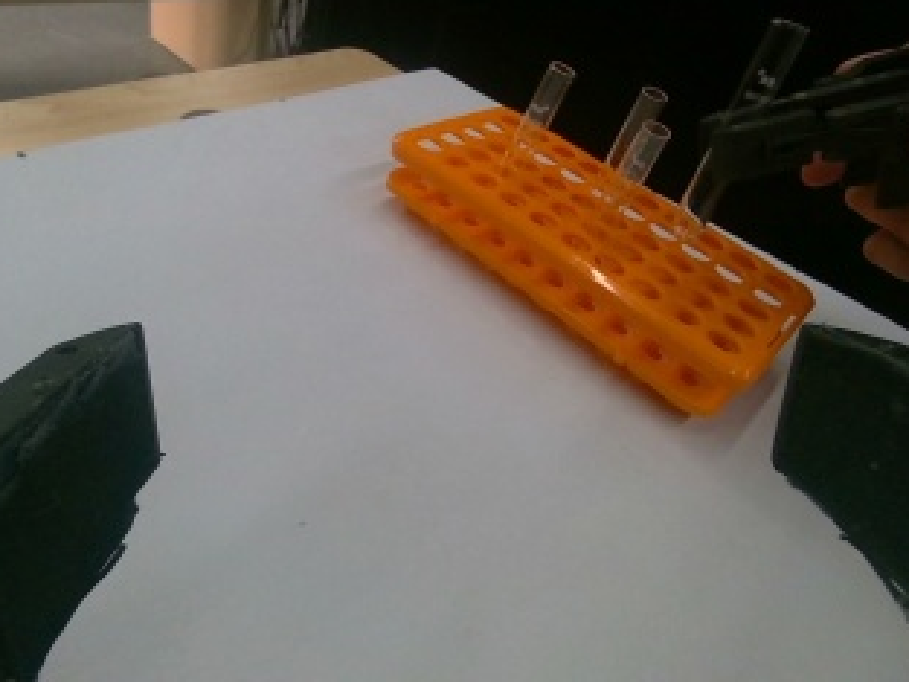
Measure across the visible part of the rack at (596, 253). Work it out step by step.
Actual span: about 24.2 cm
Edges: (429, 125), (766, 367)
Apparent span = sqrt((766 - 429)^2 + (367 - 125)^2) = 415 px
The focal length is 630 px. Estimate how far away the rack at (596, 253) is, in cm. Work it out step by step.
Distance = focal length * actual span / apparent span = 630 * 24.2 / 415 = 36.7 cm
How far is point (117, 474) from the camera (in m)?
0.079
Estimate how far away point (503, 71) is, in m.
1.247
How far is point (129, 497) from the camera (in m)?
0.081
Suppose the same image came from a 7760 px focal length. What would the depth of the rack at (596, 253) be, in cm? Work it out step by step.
Distance = focal length * actual span / apparent span = 7760 * 24.2 / 415 = 452.5 cm
